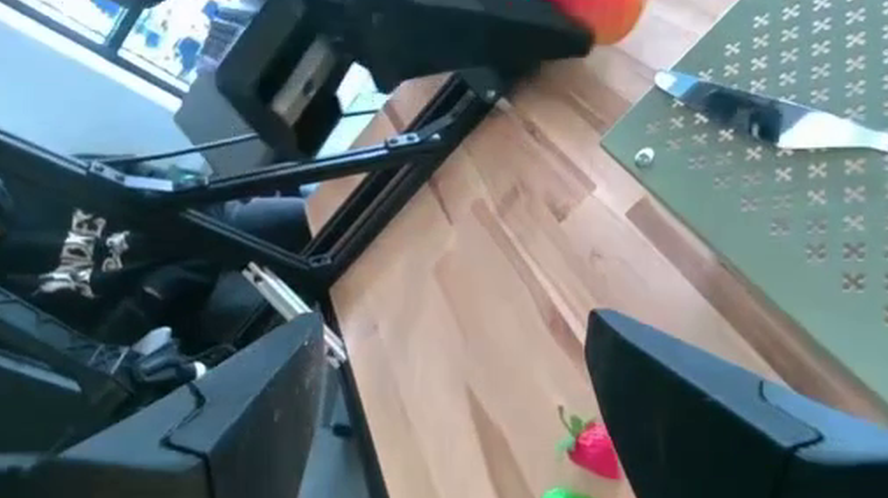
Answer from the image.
In the wrist camera frame, the gripper points at the knife by going up.
Measured left/right from the fingertips, the pale green perforated stand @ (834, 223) sits 0.141 m right.
The three-part move needed to put the fingertips on the small red toy strawberry is 0.104 m right, 0.203 m down and 0.202 m forward.
Looking through the camera, the pale green perforated stand is about 0.203 m away.
The left-right offset of the knife with respect to the end effector is 0.140 m right.
